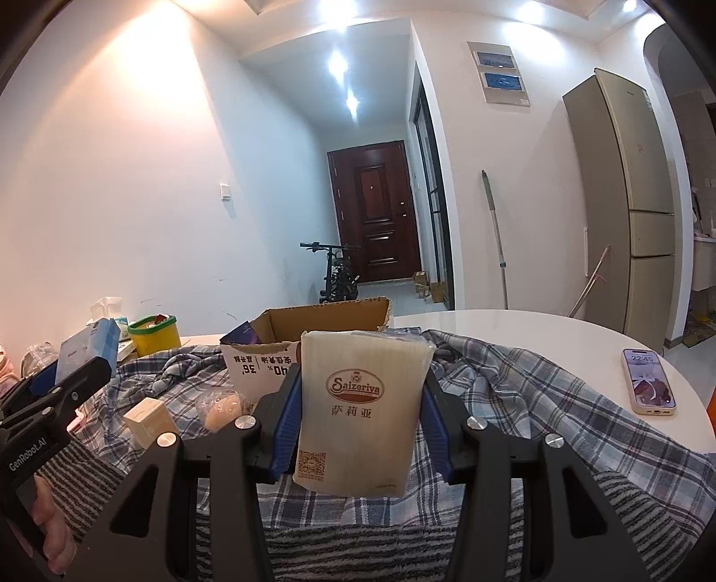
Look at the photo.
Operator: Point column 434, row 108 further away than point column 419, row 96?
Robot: no
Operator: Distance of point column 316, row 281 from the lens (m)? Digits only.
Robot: 2.85
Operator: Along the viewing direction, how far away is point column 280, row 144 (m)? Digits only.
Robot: 2.14
